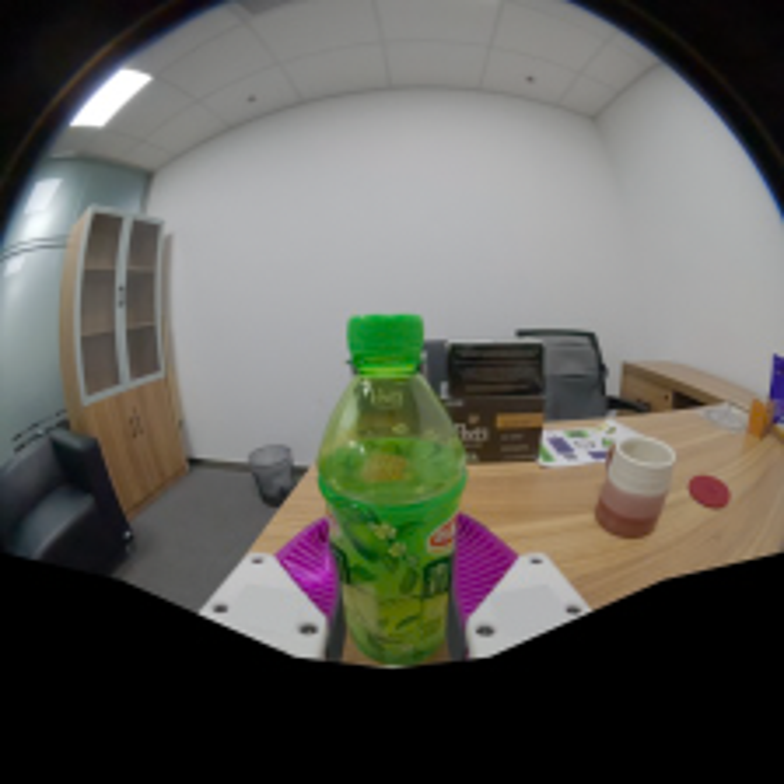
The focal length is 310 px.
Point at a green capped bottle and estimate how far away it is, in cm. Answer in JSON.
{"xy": [386, 491], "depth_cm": 8.6}
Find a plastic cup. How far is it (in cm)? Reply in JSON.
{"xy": [638, 484], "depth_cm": 19.6}
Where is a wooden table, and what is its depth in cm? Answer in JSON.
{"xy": [596, 561], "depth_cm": 18.9}
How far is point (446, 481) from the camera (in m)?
0.090
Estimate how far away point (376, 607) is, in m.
0.098
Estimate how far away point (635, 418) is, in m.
0.495
